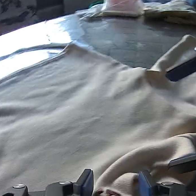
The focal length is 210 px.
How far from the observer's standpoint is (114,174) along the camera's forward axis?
17.4 cm

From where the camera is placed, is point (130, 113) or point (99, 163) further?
point (130, 113)

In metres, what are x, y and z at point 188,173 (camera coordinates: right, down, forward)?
(0.080, 0.066, 0.165)

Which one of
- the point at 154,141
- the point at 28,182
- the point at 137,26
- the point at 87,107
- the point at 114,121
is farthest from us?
the point at 137,26

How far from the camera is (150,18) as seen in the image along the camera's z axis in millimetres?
626

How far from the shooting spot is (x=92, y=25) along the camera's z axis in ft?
1.90

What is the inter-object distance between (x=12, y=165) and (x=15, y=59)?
0.29 meters

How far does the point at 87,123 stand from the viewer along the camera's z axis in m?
0.24

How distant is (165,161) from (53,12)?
6.677 ft

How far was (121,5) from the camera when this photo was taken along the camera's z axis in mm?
629

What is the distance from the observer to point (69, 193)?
98 millimetres

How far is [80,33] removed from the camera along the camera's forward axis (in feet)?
1.72

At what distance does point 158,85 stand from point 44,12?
1895 mm

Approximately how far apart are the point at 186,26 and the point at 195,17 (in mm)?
44

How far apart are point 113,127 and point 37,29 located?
0.48m

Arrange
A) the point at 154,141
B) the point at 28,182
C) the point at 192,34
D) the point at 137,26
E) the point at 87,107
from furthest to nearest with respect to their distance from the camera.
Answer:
the point at 137,26 → the point at 192,34 → the point at 87,107 → the point at 154,141 → the point at 28,182

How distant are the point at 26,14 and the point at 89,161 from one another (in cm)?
184.4

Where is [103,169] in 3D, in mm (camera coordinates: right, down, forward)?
(5, 66, 186)

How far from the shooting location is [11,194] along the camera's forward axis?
0.08 meters

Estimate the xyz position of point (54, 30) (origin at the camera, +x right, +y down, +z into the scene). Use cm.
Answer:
(-12.6, -19.4, 57.0)

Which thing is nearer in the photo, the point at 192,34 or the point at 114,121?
the point at 114,121

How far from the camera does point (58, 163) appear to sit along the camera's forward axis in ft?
0.65
